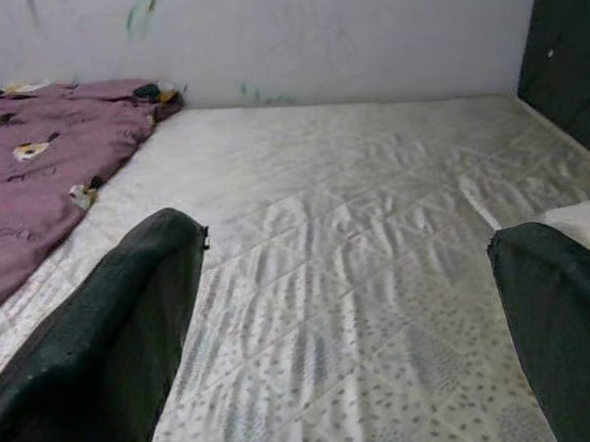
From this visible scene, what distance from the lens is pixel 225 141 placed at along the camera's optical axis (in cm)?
113.0

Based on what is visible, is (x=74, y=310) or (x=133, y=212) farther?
(x=133, y=212)

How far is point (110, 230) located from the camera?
0.82 metres

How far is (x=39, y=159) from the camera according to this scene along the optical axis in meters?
1.03

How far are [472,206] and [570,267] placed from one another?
779 millimetres

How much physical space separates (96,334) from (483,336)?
567mm

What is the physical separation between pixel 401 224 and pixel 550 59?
2.246 feet

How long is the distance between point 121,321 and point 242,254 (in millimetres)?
667

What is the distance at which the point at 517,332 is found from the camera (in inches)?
3.56

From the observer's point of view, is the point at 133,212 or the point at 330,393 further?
the point at 133,212

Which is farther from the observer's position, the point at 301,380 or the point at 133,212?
the point at 133,212

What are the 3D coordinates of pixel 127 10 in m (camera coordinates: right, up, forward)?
(-0.471, 0.597, 1.255)

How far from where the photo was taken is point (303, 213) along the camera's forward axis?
81.4cm

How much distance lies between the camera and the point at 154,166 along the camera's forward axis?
1031 millimetres

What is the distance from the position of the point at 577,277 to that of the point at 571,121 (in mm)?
1132

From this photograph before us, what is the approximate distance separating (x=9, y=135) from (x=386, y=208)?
100.3 cm

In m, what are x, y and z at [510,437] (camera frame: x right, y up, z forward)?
(0.217, -0.218, 0.435)

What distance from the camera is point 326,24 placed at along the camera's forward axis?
1.23 metres

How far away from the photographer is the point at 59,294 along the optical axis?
0.67 m

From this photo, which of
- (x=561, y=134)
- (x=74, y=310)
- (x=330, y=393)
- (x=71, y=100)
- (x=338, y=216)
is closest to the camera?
(x=74, y=310)

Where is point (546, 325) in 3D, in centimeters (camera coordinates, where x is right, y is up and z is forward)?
(4.6, -1.9, 7.8)

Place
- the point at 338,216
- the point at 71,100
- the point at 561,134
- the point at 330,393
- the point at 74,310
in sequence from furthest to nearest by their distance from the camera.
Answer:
the point at 71,100 → the point at 561,134 → the point at 338,216 → the point at 330,393 → the point at 74,310

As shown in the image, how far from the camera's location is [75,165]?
99.1 cm
